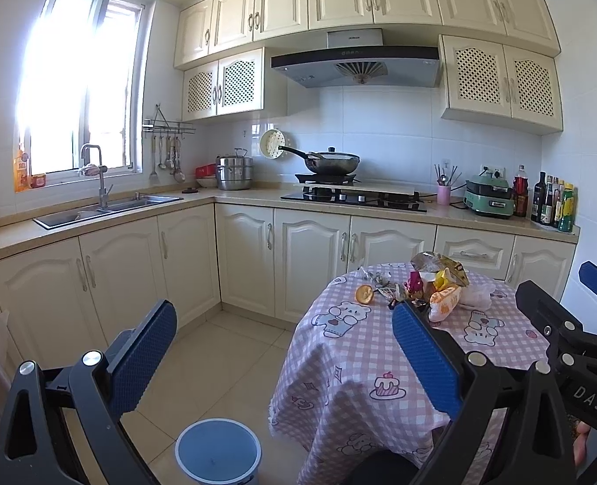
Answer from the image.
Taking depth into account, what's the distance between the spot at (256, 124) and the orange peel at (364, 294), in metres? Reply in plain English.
Just about 1.8 m.
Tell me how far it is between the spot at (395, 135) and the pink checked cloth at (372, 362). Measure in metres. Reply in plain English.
My estimate is 1.6 m.
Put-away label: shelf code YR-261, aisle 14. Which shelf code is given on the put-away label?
YR-261
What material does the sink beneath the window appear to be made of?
Stainless steel
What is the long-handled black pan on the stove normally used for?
It is normally used for frying or cooking food.
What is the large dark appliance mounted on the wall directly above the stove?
It is a range hood.
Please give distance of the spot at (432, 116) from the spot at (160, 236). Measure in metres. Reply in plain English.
About 1.7 m.
